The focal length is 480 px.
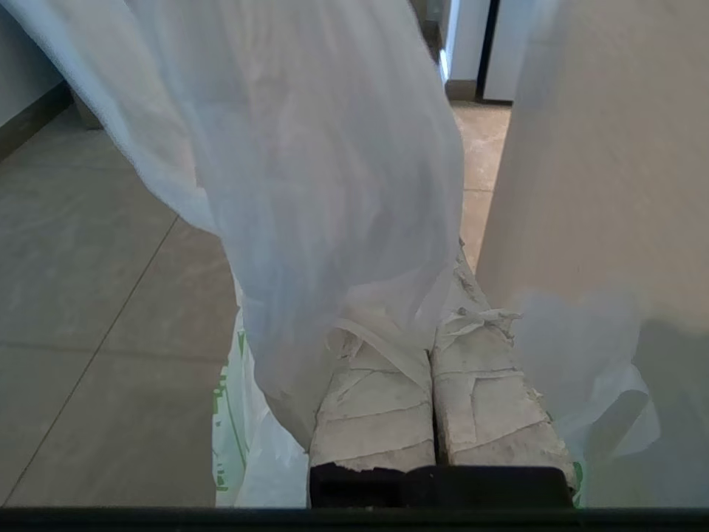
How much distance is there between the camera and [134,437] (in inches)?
30.63

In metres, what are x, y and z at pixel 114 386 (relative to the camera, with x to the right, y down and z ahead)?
(-0.418, 0.211, 0.846)

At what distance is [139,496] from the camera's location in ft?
2.328

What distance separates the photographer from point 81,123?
5.124 feet

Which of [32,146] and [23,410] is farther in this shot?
[32,146]

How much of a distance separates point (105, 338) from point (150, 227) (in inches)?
13.16

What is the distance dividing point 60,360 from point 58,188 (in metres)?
0.604

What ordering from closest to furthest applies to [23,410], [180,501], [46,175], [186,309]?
1. [180,501]
2. [23,410]
3. [186,309]
4. [46,175]

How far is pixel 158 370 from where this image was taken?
871 millimetres

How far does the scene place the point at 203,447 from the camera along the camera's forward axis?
0.764m

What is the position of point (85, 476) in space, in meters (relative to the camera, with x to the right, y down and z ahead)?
(-0.408, 0.318, 0.733)

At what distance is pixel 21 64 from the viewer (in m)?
1.455

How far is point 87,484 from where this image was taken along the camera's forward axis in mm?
724

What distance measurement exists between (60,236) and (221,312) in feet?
1.600

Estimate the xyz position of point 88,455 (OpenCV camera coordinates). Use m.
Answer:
(-0.416, 0.296, 0.756)

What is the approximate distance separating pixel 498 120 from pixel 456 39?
0.991 ft

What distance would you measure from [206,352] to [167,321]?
12.4cm

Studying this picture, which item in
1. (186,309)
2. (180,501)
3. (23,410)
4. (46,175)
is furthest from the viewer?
(46,175)

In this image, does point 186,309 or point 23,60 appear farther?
point 23,60

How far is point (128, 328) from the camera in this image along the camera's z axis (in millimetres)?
943

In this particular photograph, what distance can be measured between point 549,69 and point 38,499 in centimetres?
86.5

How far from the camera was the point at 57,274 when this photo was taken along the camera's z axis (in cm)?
105.2
